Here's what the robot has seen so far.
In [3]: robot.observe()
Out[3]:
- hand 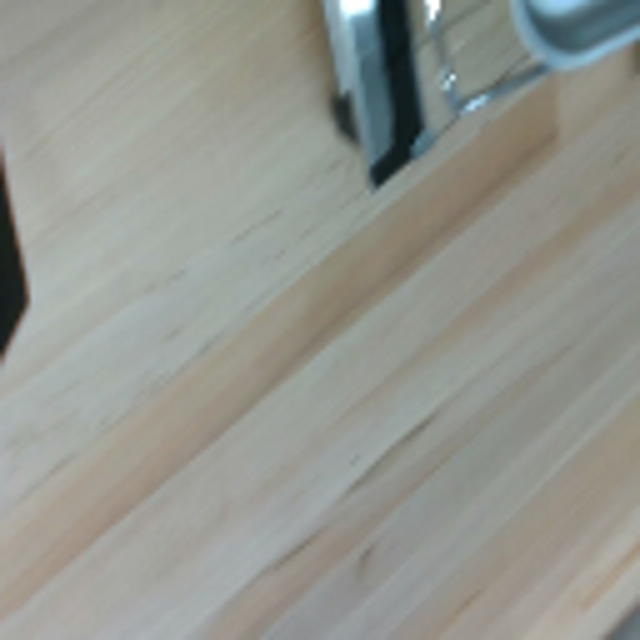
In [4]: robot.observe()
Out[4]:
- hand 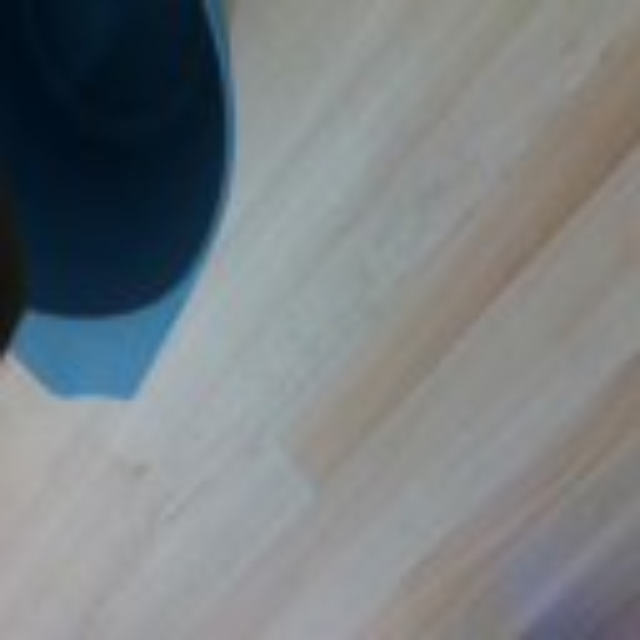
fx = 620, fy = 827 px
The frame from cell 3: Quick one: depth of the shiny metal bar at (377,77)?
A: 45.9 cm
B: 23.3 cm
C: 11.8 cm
B

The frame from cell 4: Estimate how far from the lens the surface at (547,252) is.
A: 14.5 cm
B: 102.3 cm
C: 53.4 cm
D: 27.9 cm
D

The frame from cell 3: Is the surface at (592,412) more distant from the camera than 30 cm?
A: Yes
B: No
A

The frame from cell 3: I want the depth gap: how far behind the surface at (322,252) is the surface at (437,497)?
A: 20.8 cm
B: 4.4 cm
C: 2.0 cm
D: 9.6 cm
D

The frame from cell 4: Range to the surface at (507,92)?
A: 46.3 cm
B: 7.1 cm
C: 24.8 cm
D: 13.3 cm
C

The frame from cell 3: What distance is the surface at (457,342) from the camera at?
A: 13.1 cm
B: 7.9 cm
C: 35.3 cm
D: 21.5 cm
C

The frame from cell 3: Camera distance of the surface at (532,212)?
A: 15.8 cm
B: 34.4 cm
B

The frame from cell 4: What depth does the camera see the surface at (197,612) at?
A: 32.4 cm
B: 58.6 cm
A

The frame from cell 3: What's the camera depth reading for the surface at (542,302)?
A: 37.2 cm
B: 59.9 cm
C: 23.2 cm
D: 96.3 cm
A

